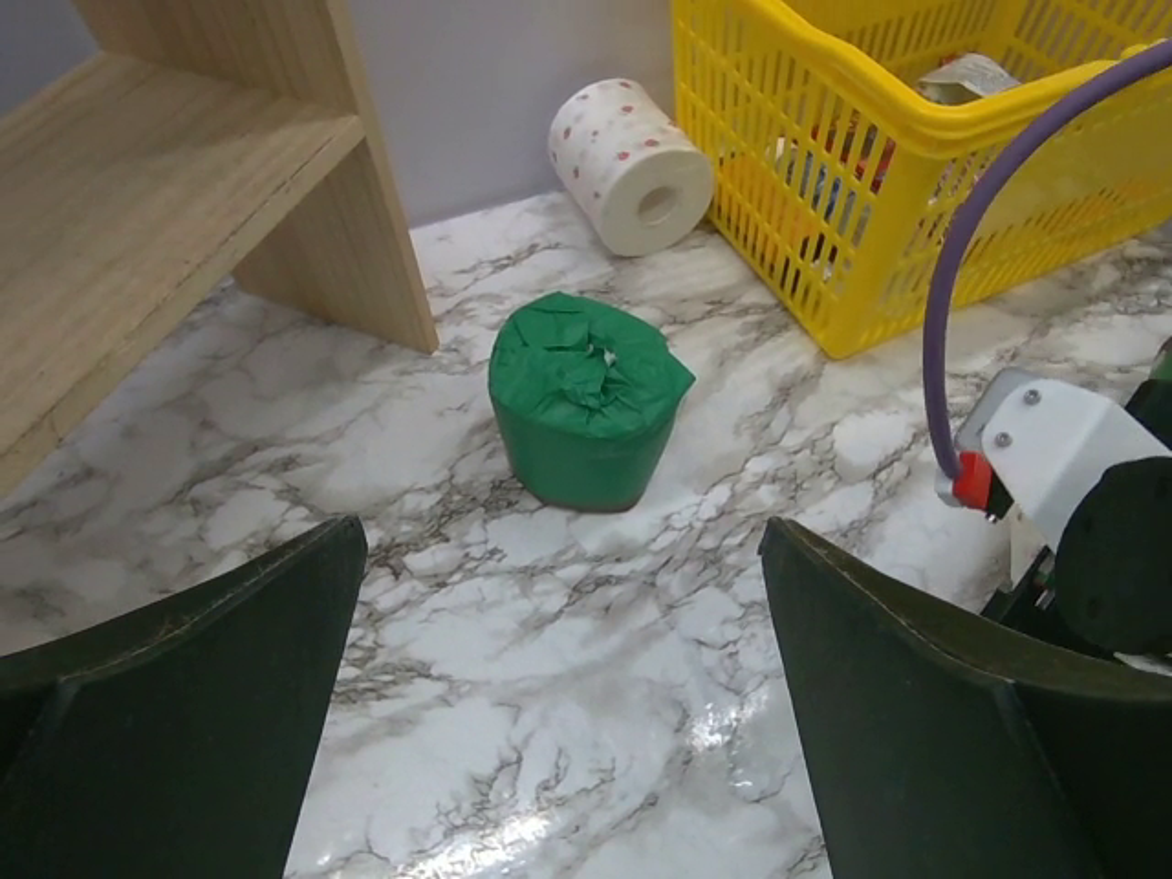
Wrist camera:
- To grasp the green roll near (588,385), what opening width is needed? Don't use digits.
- Twelve centimetres
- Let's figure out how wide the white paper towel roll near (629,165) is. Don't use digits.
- Ten centimetres
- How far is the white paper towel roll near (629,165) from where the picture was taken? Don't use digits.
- Fifty-seven centimetres
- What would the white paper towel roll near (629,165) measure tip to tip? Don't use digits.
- Fifteen centimetres
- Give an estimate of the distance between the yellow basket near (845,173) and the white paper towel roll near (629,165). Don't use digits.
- Eighteen centimetres
